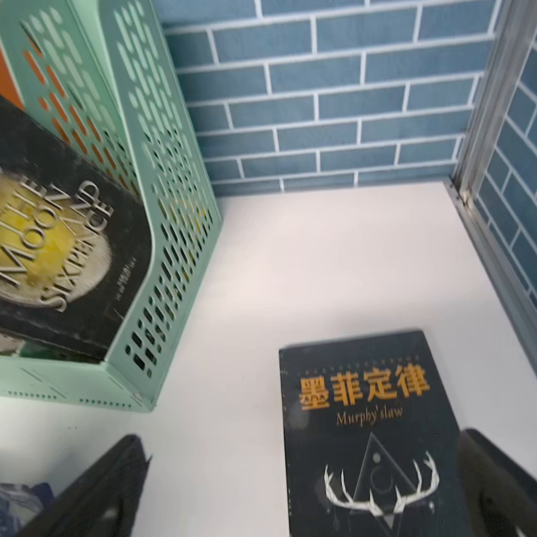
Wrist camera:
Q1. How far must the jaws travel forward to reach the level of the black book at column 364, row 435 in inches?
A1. 5 inches

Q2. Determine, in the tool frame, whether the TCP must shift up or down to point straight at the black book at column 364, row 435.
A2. down

